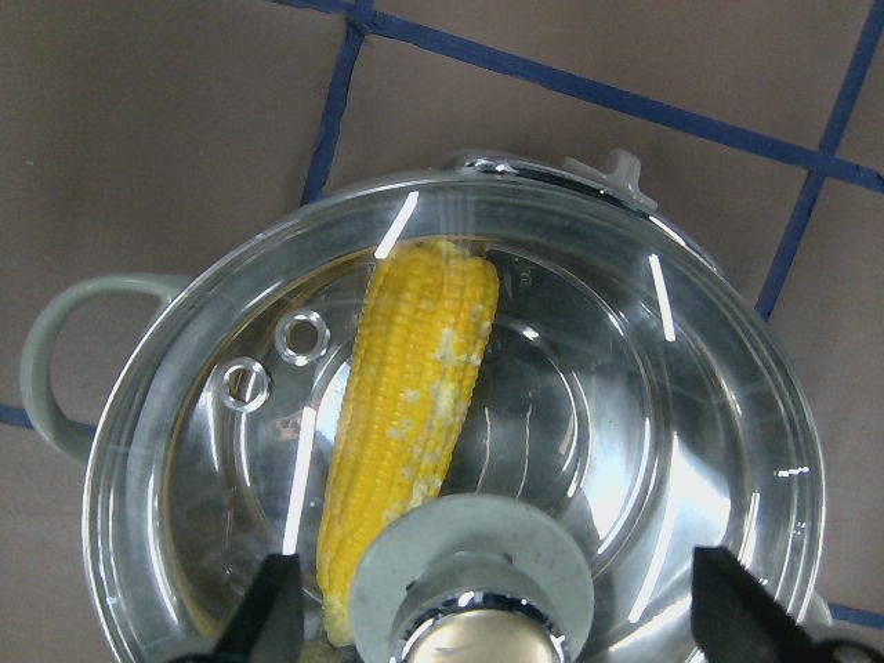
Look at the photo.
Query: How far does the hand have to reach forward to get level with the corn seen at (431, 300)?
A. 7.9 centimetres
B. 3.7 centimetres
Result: A
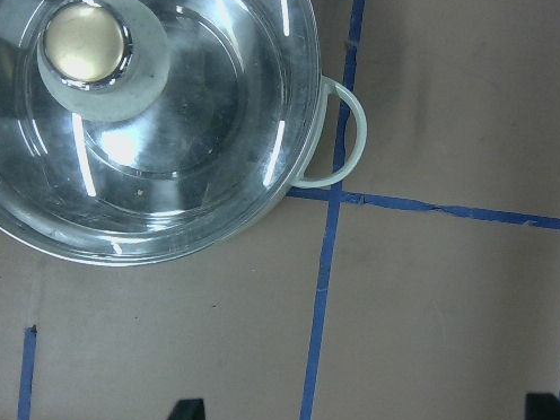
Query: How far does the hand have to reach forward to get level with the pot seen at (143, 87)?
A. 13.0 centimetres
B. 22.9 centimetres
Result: A
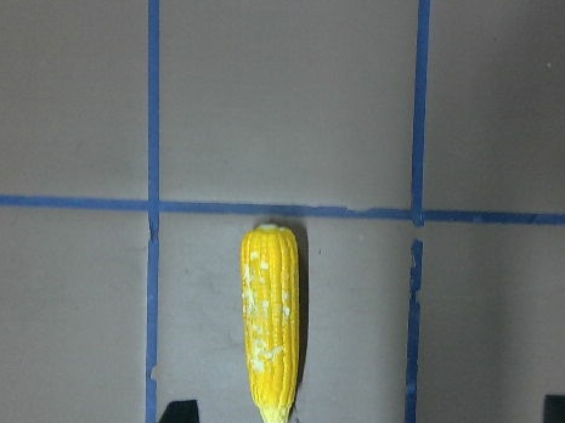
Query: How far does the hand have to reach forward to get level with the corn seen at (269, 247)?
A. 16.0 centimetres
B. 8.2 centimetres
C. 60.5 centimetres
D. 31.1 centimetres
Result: D
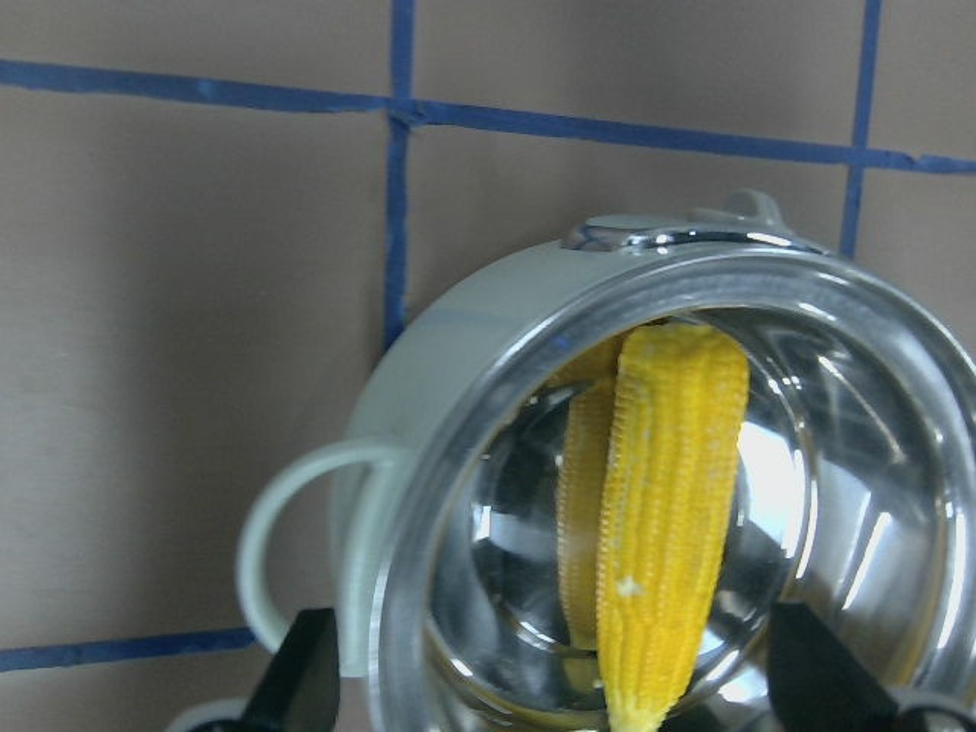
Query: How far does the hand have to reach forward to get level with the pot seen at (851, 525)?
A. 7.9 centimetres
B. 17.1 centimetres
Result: B
